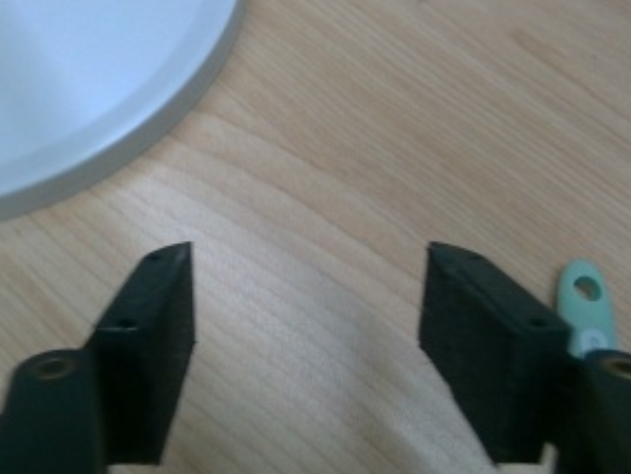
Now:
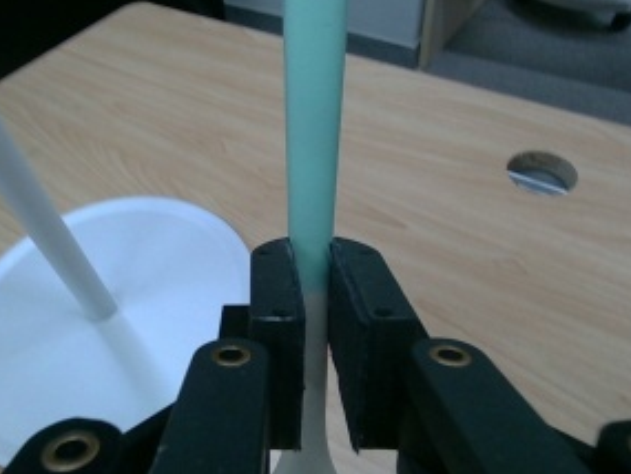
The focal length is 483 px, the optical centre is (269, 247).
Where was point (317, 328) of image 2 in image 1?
moved
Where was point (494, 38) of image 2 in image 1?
out of view
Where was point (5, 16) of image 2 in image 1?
out of view
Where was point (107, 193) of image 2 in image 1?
out of view
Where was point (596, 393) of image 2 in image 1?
out of view
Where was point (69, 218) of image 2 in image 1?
out of view
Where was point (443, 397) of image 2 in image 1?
on the gripper
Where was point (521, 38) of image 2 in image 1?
out of view
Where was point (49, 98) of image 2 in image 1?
out of view
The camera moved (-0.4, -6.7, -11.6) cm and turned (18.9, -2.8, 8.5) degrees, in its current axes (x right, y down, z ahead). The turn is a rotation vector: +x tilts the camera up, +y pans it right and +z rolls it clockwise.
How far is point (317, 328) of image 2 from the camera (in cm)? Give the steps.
Match in image 1: it moved, so can't triangulate
Estimated depth: about 11.5 cm
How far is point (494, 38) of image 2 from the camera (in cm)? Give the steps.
Match in image 1: out of view, so can't triangulate
Estimated depth: about 157.7 cm
